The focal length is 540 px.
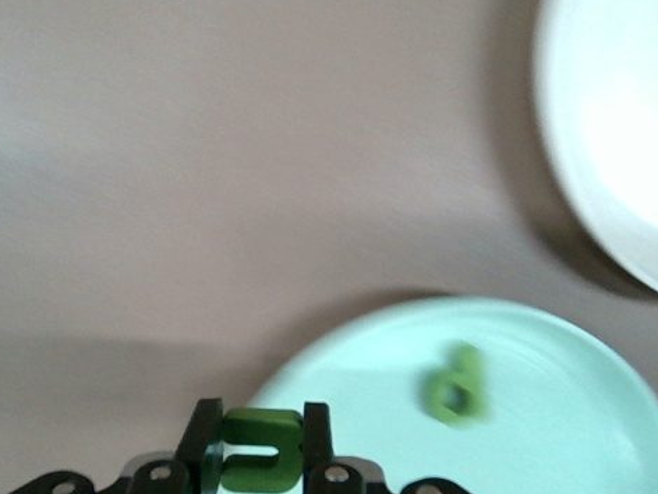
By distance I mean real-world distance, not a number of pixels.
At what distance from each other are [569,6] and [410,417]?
0.587ft

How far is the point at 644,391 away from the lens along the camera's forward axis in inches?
8.82

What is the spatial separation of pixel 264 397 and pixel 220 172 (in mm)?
92

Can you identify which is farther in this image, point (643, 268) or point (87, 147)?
point (643, 268)

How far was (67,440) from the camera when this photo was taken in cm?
20.9

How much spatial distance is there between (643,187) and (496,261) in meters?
0.07

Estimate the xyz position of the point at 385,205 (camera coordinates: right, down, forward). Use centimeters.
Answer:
(2.2, -1.7, 22.0)

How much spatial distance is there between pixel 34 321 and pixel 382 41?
0.577ft

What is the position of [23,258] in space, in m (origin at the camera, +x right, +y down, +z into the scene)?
(-0.118, 0.005, 0.201)

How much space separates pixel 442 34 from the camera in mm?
218

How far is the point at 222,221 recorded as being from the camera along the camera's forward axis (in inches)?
8.31

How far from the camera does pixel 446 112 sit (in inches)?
8.70

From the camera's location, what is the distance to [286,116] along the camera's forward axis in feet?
0.69

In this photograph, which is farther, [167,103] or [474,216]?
[474,216]

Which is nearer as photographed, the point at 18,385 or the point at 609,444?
the point at 18,385

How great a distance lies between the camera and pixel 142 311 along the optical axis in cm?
20.9

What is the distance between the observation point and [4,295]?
201 mm

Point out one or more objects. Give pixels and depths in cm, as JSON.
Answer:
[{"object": "round pale green plate", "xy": [626, 489], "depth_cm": 23.8}]
